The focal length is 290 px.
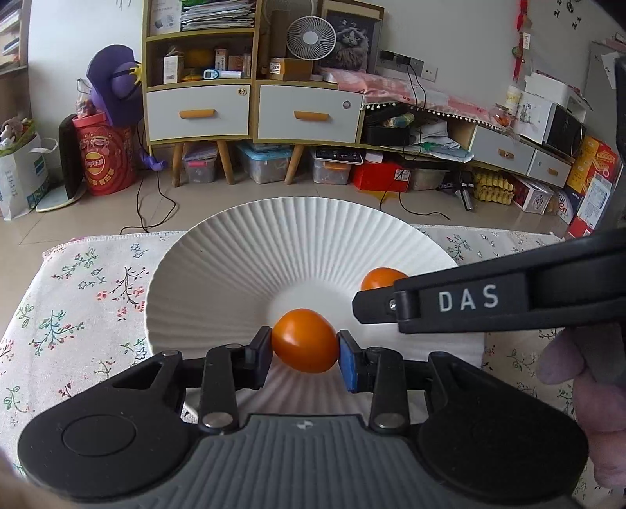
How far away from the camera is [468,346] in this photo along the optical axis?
5.54 inches

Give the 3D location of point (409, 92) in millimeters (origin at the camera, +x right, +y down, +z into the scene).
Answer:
(390, -649, 885)

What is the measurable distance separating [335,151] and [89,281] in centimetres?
98.5

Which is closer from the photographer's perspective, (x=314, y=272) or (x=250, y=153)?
(x=314, y=272)

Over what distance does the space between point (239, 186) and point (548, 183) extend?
5.454ft

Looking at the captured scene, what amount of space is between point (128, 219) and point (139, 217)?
0.040 m

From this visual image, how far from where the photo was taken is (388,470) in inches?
1.74

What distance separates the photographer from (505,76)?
1.014m

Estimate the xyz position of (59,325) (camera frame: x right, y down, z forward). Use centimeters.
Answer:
(-18.9, 4.4, 16.3)

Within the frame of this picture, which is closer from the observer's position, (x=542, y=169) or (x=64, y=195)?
(x=64, y=195)

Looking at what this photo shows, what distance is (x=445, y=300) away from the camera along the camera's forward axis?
0.072 metres

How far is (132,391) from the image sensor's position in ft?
0.209

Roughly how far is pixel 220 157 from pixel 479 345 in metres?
1.075

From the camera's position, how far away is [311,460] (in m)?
0.048

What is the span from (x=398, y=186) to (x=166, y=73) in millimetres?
968

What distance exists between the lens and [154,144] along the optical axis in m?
0.845

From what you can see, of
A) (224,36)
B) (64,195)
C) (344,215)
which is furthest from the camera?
(64,195)

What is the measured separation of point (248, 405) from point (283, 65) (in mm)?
947

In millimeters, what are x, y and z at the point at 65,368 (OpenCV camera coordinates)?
(-161, 68, 139)

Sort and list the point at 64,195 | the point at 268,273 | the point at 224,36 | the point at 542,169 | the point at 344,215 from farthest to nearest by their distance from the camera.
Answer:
the point at 542,169 → the point at 64,195 → the point at 224,36 → the point at 344,215 → the point at 268,273

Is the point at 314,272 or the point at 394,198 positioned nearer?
the point at 314,272

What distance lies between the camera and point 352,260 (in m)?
0.223

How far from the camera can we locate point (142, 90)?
0.761 meters
